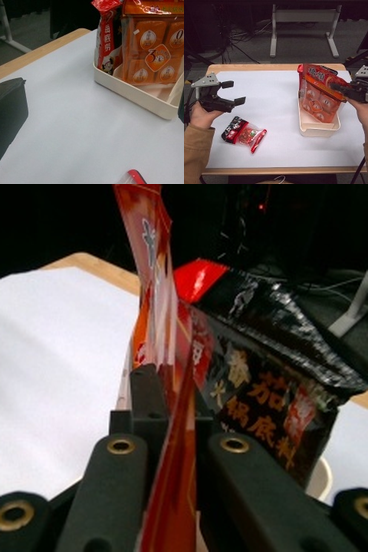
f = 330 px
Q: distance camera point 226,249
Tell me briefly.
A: The camera is 1814 mm from point 226,249.
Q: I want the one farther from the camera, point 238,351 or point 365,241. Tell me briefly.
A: Point 365,241, I'd say.
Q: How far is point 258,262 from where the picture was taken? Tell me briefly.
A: Roughly 2107 mm from the viewpoint.
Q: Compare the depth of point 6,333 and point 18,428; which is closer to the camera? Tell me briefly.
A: Point 18,428, it seems.
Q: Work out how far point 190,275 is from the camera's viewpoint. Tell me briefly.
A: Around 225 mm.
